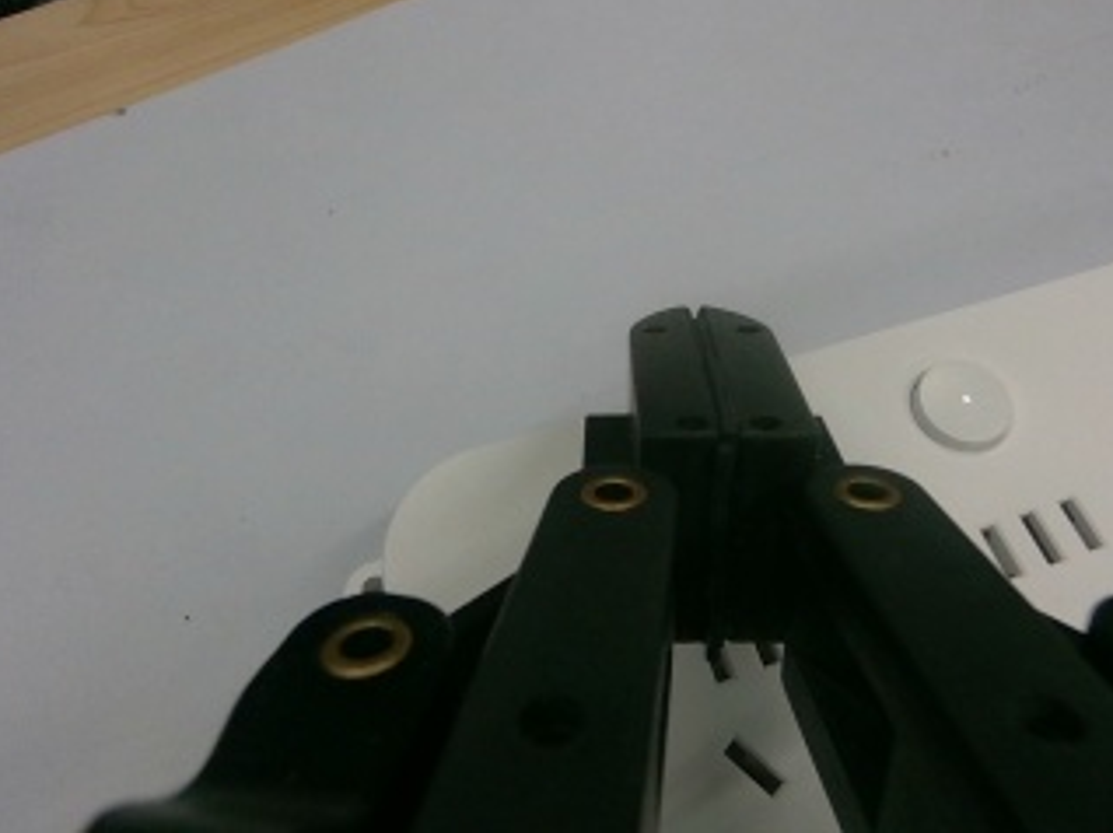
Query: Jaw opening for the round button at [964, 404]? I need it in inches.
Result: Maybe 0.6 inches.
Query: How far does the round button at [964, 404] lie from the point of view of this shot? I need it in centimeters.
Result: The round button at [964, 404] sits about 11.5 centimeters away.
